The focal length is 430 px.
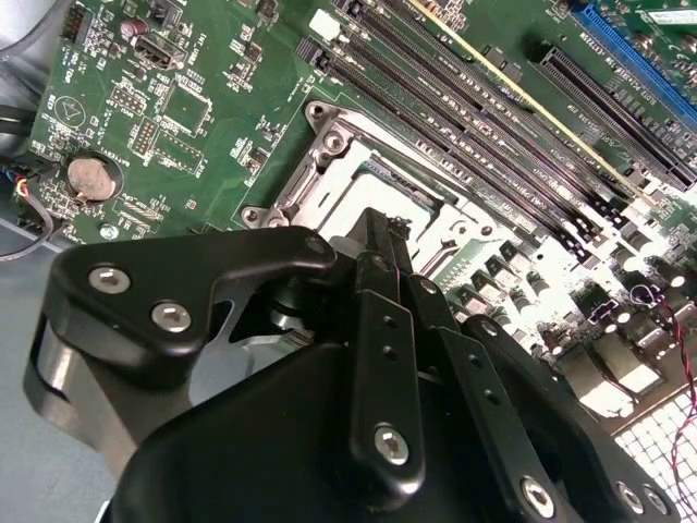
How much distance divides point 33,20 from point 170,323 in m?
0.179

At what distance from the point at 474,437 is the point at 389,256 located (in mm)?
72

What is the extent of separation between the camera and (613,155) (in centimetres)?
18.3

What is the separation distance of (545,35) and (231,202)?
0.475ft

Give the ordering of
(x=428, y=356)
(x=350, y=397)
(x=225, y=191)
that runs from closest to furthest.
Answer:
(x=350, y=397), (x=428, y=356), (x=225, y=191)

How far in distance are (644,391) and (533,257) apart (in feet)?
0.293

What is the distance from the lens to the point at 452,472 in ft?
0.233

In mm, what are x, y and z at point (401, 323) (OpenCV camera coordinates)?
(12, 14, 94)

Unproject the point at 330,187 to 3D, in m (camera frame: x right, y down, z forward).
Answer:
(-0.007, -0.030, 0.185)

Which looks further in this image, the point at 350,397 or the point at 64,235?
the point at 64,235

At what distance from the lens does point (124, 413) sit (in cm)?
6.5

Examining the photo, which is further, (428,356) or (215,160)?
(215,160)

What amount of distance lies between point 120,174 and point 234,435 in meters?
0.165

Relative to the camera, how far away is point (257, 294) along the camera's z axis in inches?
4.27

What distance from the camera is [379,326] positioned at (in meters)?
0.090

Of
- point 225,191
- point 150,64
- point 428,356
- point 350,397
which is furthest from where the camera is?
point 225,191

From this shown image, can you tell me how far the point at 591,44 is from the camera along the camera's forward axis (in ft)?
0.534

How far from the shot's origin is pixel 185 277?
8.2cm

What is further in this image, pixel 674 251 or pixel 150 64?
pixel 674 251

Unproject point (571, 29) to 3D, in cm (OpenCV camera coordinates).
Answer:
(8.4, -8.6, 16.0)

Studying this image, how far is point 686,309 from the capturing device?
0.205m

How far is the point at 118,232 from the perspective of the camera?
20.5 centimetres

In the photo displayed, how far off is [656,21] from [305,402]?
0.481 feet
